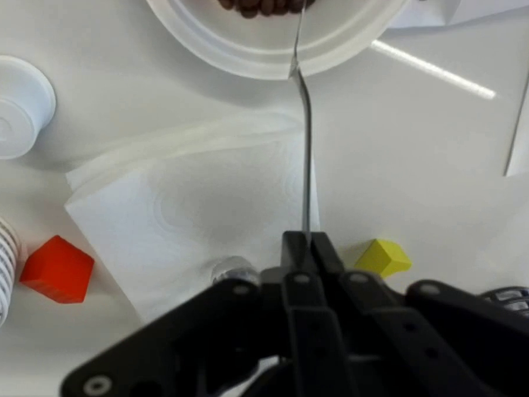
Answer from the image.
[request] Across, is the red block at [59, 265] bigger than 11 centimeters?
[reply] nope
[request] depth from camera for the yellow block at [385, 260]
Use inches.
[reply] 15.9 inches
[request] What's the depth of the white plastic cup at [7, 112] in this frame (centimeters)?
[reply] 22.2 centimeters
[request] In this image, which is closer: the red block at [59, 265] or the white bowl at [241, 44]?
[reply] the white bowl
